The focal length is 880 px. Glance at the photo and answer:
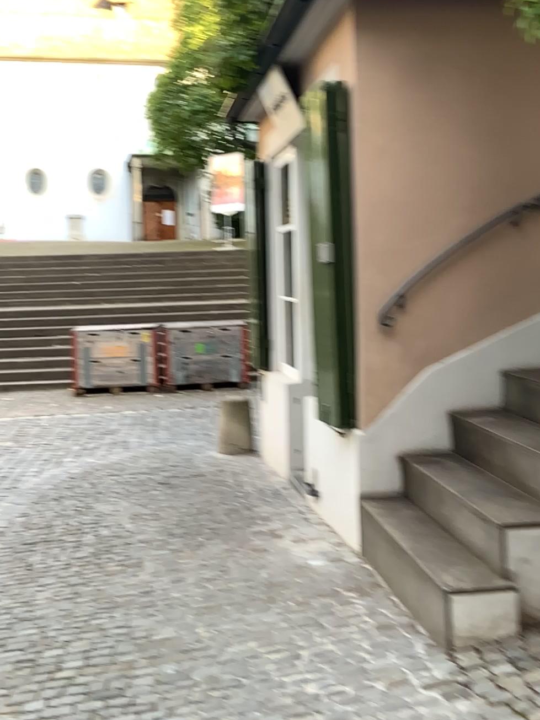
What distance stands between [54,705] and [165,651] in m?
0.48

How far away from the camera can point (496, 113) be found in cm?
421

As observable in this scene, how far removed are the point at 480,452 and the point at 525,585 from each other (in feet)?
3.12

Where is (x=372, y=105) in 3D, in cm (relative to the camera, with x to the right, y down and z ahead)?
(49, -121, 413)

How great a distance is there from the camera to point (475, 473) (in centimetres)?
394

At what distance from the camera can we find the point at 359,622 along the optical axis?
3.43 meters

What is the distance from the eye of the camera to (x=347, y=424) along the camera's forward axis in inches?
167

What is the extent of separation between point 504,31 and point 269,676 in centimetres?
310

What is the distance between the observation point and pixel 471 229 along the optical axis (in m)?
4.24

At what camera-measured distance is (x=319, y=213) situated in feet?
14.2

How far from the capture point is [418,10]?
4.08 meters

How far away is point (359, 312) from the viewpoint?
165 inches

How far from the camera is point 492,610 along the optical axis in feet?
9.87

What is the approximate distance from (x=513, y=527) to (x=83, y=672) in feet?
5.25

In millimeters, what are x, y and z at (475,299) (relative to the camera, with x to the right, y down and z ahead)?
(999, -293, 4275)

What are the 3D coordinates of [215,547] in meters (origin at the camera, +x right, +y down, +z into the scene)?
(-0.28, 0.95, 4.57)
